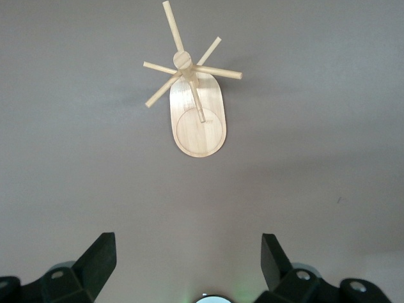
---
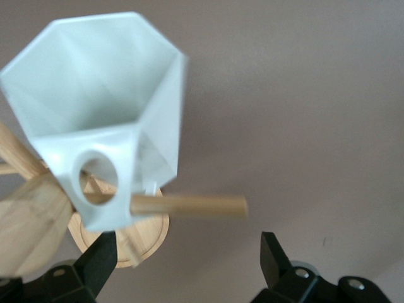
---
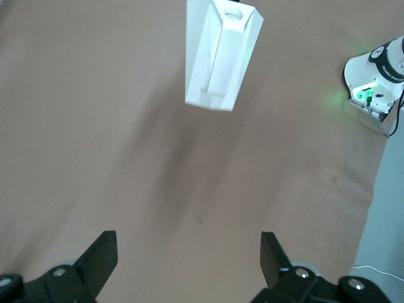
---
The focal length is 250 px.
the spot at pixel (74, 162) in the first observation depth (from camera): 66.5 cm
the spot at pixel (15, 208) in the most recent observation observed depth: 54.9 cm
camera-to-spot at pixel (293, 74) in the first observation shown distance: 61.7 cm
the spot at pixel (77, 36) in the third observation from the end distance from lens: 61.3 cm
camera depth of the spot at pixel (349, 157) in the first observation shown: 64.7 cm
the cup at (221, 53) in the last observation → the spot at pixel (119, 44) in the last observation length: 45.1 cm
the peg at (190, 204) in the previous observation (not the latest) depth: 11.4 cm
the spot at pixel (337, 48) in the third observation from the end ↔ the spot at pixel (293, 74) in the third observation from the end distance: 12.3 cm
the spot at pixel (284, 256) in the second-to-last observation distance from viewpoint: 12.1 cm
